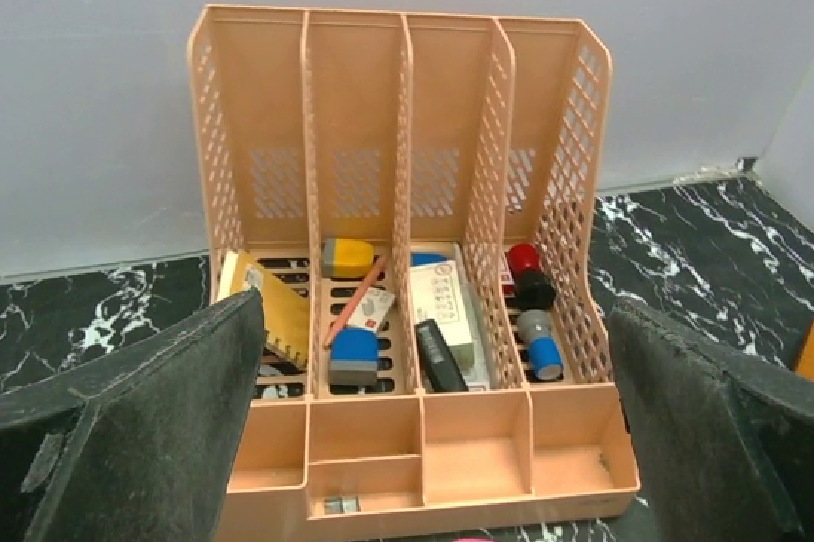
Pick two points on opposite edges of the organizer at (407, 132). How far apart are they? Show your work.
Physical size ≈ 40.7 cm
Edge pixels: (401, 13), (426, 532)
Size in pixels = sqrt((426 - 401)^2 + (532 - 13)^2) = 520 px
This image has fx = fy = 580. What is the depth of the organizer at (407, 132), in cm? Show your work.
Distance = focal length * physical size / size in pixels = 580 * 40.7 / 520 = 45.4 cm
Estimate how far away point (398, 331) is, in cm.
56.6
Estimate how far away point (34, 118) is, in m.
0.528
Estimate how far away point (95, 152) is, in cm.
56.4
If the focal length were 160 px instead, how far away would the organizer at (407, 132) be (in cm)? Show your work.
Distance = focal length * physical size / size in pixels = 160 * 40.7 / 520 = 12.5 cm
